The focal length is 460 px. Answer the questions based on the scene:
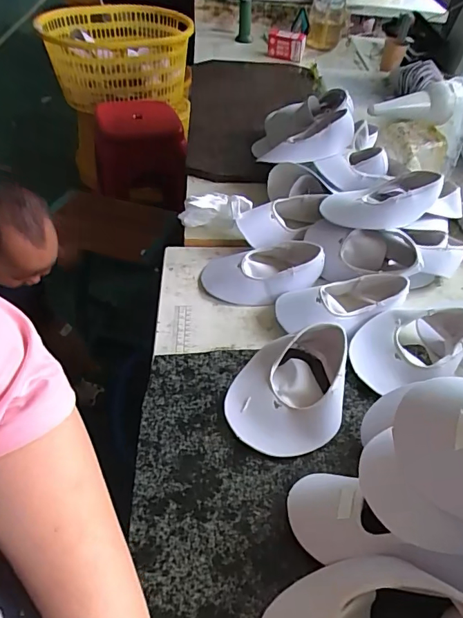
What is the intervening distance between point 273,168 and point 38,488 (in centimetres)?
66.3

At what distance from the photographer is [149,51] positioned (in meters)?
1.68

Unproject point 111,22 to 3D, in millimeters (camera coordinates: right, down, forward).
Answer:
(-450, -1083, 1806)

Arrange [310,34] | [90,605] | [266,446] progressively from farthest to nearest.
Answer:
[310,34] → [266,446] → [90,605]

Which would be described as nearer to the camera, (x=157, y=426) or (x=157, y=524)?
(x=157, y=524)

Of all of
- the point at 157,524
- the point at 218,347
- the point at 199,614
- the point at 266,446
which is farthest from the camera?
the point at 218,347

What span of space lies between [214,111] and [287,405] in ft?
2.44

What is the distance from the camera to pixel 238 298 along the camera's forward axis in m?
0.70

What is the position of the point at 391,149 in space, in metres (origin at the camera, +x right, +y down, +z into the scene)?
(0.294, -0.292, 0.832)

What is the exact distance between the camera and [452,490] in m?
0.36

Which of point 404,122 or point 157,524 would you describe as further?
point 404,122

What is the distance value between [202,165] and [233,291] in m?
0.32

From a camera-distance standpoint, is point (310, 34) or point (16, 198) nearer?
point (16, 198)

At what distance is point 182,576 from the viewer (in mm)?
426

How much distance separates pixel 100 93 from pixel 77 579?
1699mm

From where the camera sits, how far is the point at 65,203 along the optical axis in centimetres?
121.9

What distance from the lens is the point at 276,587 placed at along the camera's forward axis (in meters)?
0.42

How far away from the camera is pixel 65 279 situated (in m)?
1.21

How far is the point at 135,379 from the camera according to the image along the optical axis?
4.448 feet

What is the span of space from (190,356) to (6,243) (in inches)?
18.92

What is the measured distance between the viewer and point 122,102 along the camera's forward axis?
1635 mm

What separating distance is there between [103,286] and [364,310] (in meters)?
1.11

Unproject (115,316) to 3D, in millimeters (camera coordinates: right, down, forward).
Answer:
(-380, 27, 1545)
